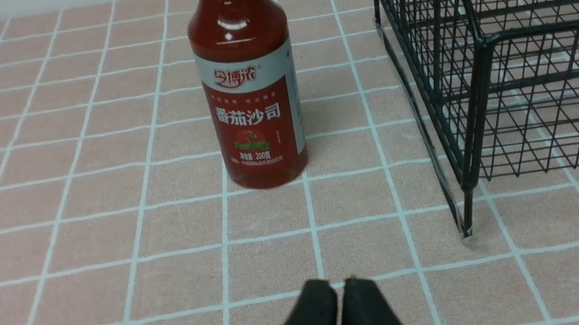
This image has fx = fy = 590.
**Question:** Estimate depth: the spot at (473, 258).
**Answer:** 0.282 metres

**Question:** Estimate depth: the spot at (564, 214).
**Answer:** 0.295 metres

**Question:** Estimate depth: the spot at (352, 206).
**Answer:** 0.319 metres

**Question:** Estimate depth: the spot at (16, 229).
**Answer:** 0.341 metres

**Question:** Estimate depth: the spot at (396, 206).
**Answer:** 0.316 metres

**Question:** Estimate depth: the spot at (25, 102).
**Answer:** 0.441 metres

